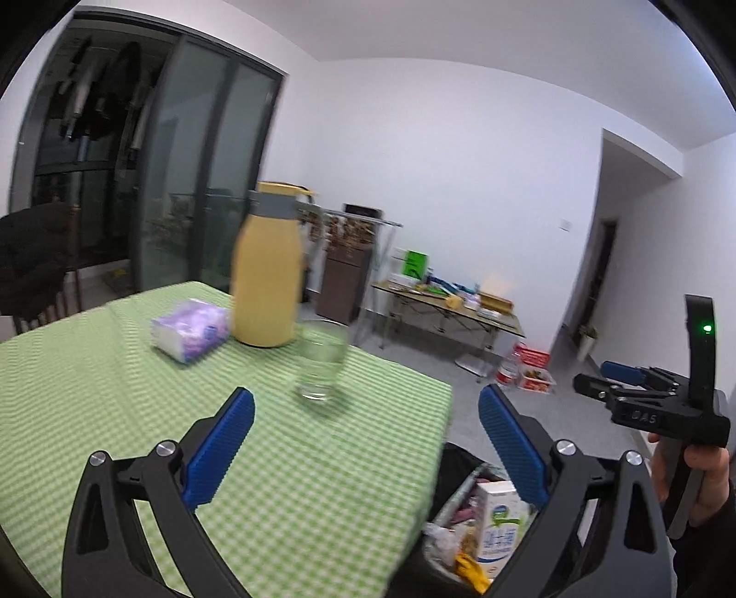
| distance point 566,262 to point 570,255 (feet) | 0.2 |
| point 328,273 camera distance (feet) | 7.8 |
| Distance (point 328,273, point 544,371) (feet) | 6.8 |
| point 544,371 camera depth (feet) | 6.7 |
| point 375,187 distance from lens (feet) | 7.8 |
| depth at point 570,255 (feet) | 6.0 |
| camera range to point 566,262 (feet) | 6.1 |
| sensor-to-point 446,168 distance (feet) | 6.8 |
